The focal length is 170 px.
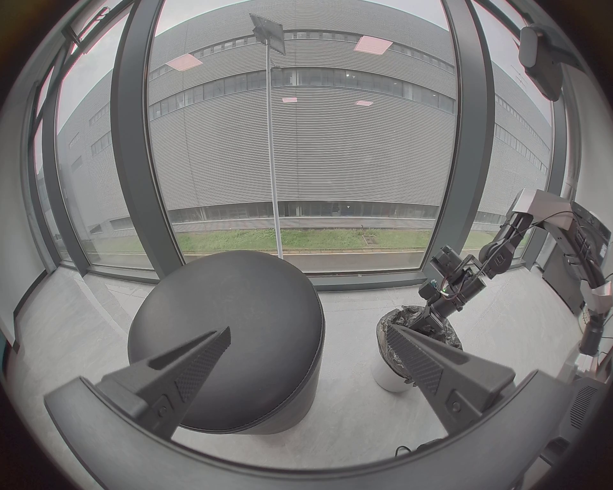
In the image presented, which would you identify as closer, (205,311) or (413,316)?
(205,311)

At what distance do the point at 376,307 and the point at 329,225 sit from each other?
0.447 meters

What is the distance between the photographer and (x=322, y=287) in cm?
79.9

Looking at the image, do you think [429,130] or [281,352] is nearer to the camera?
[281,352]

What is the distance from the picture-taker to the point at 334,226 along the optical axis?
743 millimetres

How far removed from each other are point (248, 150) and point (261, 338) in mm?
641

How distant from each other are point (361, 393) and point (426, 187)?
0.880 meters

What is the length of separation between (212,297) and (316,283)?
63.8 cm

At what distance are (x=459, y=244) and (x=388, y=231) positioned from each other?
1.172ft

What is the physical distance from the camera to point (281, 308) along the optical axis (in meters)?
0.204

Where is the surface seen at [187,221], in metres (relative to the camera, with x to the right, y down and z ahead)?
(-0.587, -0.122, 0.696)

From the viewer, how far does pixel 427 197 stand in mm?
674

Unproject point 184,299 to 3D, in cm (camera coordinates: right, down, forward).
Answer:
(-18.3, 8.0, 20.6)

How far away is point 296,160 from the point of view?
0.595 m

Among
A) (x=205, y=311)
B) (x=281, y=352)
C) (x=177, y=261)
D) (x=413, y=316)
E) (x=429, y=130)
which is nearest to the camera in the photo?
(x=281, y=352)

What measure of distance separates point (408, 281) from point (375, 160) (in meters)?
0.648

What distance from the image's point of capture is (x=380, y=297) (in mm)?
770

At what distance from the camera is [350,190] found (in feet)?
2.166

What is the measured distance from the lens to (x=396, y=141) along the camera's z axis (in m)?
0.553

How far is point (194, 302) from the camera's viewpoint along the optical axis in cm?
20.4

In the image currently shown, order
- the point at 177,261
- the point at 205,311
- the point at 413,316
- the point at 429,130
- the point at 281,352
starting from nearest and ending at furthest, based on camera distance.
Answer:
the point at 281,352
the point at 205,311
the point at 413,316
the point at 429,130
the point at 177,261

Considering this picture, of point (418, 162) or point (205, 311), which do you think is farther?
point (418, 162)

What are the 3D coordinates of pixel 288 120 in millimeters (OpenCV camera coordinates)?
(-68, -465, 517)
